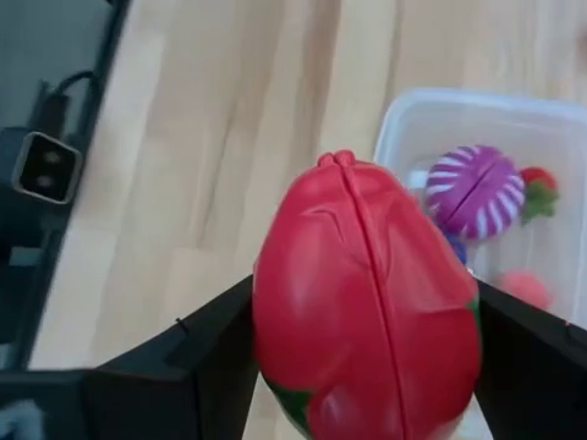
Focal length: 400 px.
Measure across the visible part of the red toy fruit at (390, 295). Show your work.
Physical size ≈ 4.6 cm
Opposite edges: (252, 295), (477, 295)
Apparent size = 477 - 252 = 225 px
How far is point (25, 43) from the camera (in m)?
1.451
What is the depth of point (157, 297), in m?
0.274
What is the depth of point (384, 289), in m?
0.072
